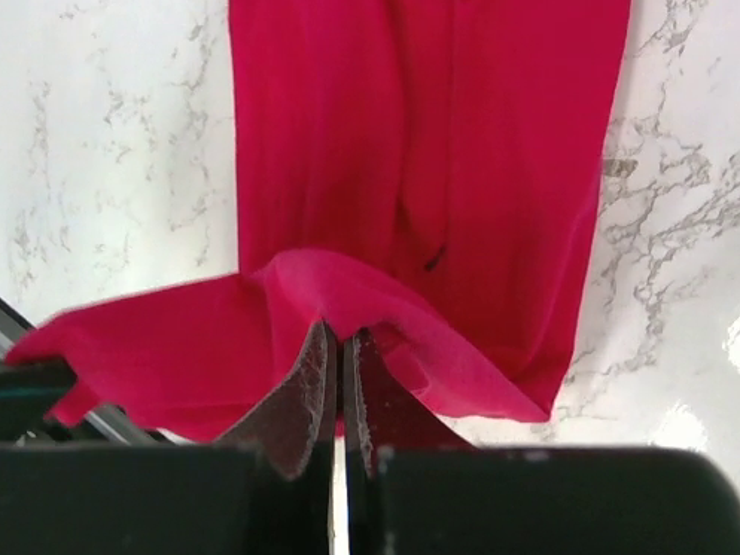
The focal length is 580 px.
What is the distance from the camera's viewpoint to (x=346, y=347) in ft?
0.42

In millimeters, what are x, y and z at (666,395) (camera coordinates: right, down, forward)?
(137, 54, 274)

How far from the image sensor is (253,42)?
1.089ft

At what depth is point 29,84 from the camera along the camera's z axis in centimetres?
43.2

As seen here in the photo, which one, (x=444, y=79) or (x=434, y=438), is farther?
(x=444, y=79)

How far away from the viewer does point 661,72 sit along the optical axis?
0.824ft

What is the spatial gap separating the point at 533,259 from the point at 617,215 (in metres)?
0.04

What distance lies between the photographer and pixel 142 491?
0.03 metres

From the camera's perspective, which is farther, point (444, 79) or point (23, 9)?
point (23, 9)

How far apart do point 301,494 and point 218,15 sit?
0.36 m

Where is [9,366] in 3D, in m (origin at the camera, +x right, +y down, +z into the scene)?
(-0.134, 0.033, 0.211)

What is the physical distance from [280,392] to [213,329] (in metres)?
0.14

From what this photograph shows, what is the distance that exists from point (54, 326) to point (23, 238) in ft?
0.98

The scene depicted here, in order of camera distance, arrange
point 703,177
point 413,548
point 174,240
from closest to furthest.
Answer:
point 413,548 < point 703,177 < point 174,240

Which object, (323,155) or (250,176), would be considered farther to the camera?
(250,176)

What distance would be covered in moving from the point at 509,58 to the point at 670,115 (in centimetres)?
7.3

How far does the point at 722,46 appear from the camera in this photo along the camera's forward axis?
240 mm

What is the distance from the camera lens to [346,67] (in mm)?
297

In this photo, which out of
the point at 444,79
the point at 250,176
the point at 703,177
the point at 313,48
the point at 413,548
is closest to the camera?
the point at 413,548

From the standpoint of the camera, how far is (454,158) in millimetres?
280

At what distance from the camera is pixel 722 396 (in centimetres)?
26.4

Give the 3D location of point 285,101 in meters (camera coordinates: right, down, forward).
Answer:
(-0.049, -0.100, 0.327)

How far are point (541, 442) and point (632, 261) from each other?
10.4cm
